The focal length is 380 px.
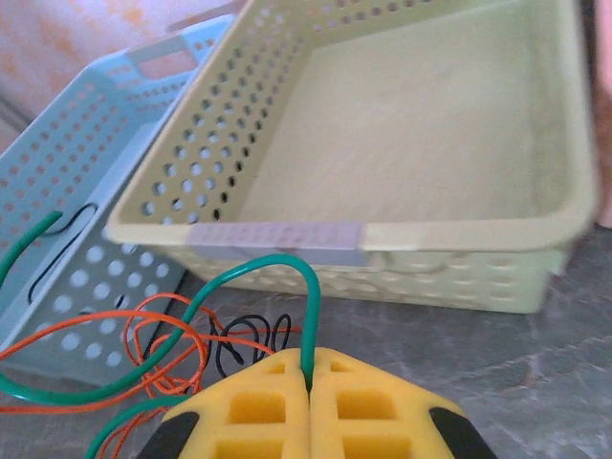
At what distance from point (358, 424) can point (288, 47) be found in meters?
0.344

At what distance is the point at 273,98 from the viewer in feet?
1.054

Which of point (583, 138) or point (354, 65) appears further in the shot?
point (354, 65)

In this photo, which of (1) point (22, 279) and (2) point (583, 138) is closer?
(2) point (583, 138)

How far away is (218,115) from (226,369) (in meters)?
0.169

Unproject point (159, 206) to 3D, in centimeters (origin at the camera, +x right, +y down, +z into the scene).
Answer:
(-8.8, -1.2, 21.8)

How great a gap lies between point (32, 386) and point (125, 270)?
0.446ft

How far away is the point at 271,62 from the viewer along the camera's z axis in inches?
12.70

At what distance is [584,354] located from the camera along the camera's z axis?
149 mm

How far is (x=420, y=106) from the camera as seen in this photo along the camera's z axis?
26.6 centimetres

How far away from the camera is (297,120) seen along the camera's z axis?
0.318 metres

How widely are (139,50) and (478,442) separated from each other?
40.9 centimetres

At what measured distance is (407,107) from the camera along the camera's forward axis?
0.271m

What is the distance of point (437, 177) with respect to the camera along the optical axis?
22.5cm

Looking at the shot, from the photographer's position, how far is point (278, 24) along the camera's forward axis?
12.94 inches

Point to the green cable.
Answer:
(273,257)

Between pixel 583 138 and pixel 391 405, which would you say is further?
pixel 583 138

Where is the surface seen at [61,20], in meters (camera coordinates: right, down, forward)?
(-0.321, -0.267, 0.480)
